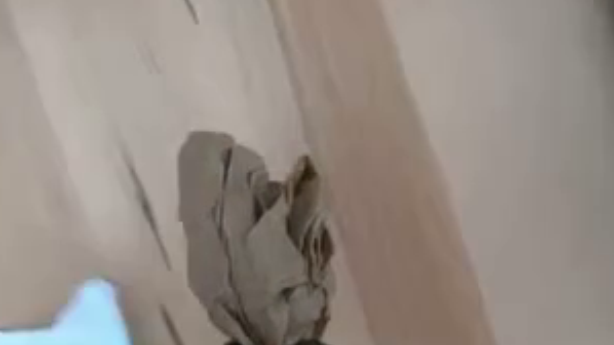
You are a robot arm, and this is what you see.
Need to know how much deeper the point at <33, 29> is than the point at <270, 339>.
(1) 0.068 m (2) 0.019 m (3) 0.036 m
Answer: (1)
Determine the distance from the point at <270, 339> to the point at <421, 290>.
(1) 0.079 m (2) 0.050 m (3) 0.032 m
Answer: (1)
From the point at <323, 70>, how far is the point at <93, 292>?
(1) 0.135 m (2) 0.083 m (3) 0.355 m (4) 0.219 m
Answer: (2)
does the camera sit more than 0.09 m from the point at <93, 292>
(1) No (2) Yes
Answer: (2)
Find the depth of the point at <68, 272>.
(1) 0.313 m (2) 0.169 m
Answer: (2)
